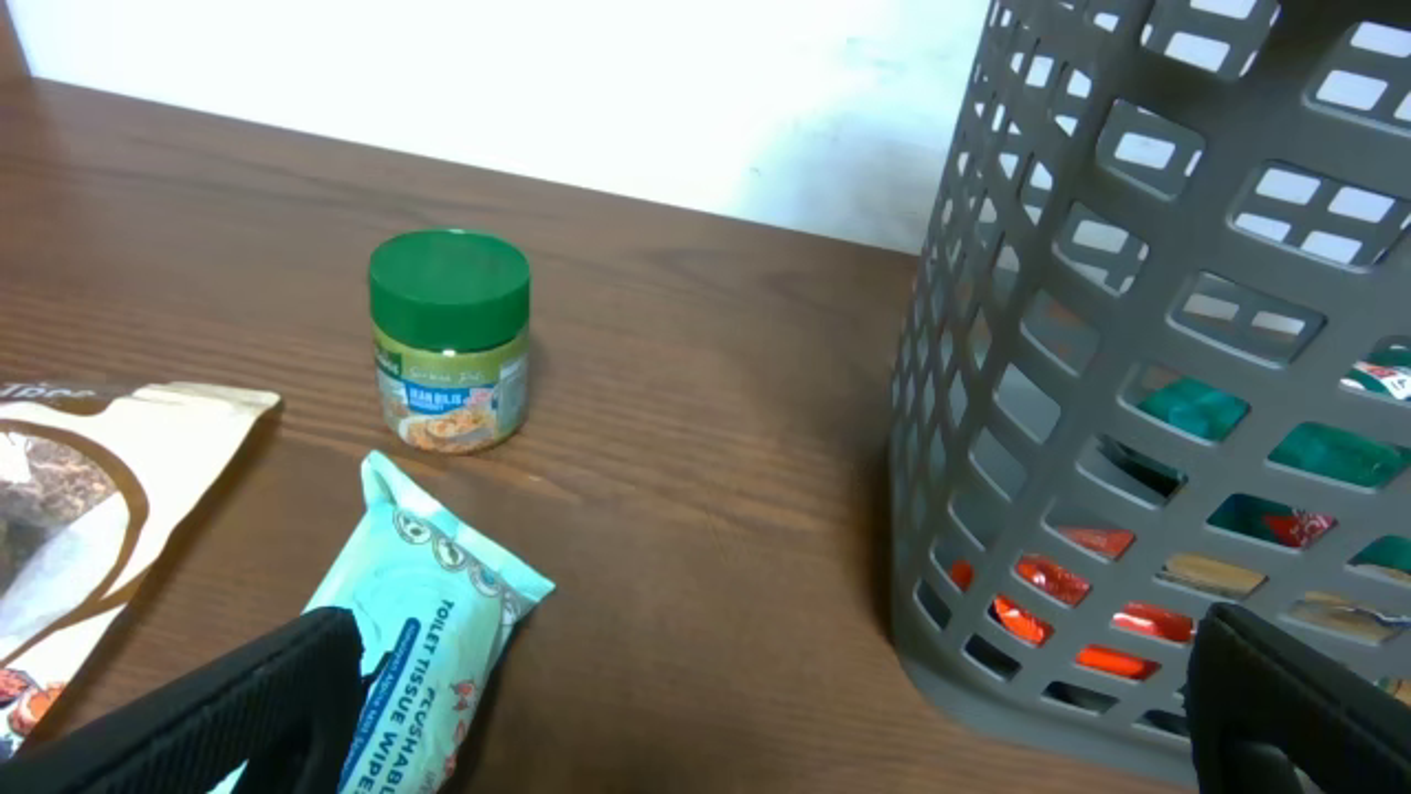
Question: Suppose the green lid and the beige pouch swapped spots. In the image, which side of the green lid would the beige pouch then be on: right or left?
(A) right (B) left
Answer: A

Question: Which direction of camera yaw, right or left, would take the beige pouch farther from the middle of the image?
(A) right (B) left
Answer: A

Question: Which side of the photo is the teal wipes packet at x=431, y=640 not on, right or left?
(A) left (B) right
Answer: B

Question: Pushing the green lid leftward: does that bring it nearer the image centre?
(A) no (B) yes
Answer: A

